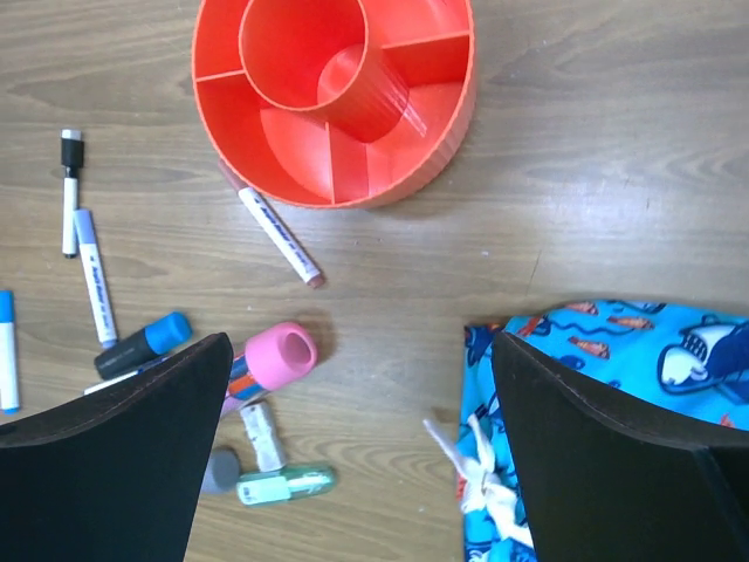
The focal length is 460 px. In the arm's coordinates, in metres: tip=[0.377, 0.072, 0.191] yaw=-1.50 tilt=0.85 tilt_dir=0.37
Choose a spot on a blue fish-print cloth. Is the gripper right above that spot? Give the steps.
Blue fish-print cloth: pixel (680, 357)
Going straight down, the gripper lands at: (449, 294)
Gap right in the picture ≈ 0.132 m
Gap up in the picture ≈ -0.030 m
Picture right, in the arm's axes = (cos(yaw), sin(yaw)) = (cos(-1.50), sin(-1.50)) = (0.071, -0.997)
Picture up, in the arm's axes = (-sin(yaw), cos(yaw)) = (0.997, 0.071)
Move = gap right × picture right + gap up × picture up = 0.132 × (0.071, -0.997) + (-0.030) × (0.997, 0.071) = (-0.021, -0.134) m
Target = tip + move = (0.377, 0.072) + (-0.021, -0.134) = (0.356, -0.062) m
Length of the move = √((-0.021)² + (-0.134)²) = 0.136 m
Lined up (within 0.02 m)? 0.136 ≥ 0.02, so no
